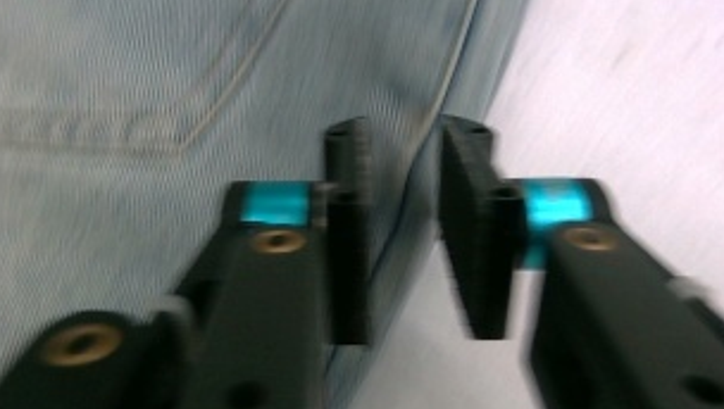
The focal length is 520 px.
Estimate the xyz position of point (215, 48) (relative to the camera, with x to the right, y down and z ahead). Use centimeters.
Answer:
(-3.9, -4.2, 13.8)

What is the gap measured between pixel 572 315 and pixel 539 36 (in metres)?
0.109

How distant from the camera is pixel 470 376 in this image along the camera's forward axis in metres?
0.124

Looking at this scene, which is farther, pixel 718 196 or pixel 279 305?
pixel 718 196

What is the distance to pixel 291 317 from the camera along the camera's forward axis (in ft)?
0.200

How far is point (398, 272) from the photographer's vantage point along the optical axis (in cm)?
11.4

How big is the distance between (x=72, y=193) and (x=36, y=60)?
0.138ft

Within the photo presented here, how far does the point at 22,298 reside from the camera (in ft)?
0.412

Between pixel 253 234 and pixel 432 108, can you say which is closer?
pixel 253 234

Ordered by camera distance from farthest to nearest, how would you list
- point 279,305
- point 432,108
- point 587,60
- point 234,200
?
point 587,60 → point 432,108 → point 234,200 → point 279,305

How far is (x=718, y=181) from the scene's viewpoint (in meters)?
0.133

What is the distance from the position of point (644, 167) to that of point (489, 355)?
0.064 meters

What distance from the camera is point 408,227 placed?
4.55 inches

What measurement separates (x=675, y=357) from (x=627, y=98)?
0.108 metres

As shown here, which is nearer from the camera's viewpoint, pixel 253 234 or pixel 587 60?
pixel 253 234

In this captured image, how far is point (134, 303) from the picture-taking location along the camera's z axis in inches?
4.98

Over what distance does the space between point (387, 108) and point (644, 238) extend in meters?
0.073

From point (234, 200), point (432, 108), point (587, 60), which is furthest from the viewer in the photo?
point (587, 60)

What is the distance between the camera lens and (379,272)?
0.375ft

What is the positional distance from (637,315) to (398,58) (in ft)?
0.283

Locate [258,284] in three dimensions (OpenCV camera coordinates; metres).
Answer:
(-0.013, 0.010, 0.066)

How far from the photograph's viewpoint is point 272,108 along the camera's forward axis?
133 millimetres

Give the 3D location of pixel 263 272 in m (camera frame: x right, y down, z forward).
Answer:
(-0.013, 0.009, 0.068)
